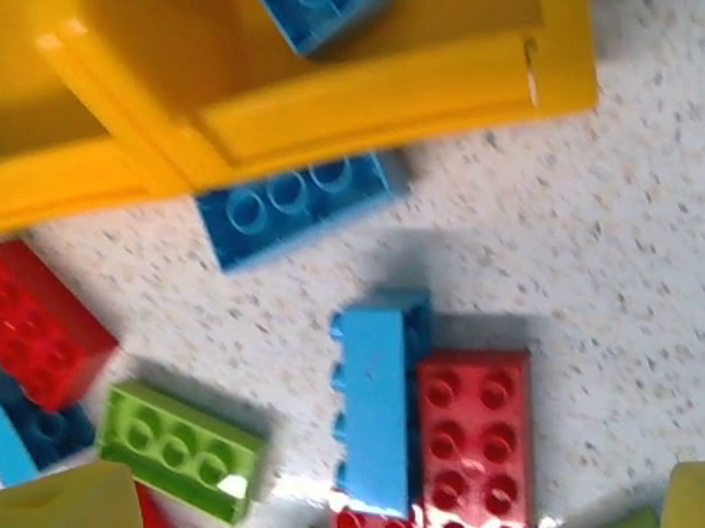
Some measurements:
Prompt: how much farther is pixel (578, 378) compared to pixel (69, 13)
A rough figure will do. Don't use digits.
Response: forty-seven millimetres

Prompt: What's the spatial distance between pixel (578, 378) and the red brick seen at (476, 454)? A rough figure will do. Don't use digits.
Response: forty millimetres

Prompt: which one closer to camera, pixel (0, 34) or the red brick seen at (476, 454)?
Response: the red brick seen at (476, 454)

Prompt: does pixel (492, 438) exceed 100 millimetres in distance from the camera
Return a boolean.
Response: true

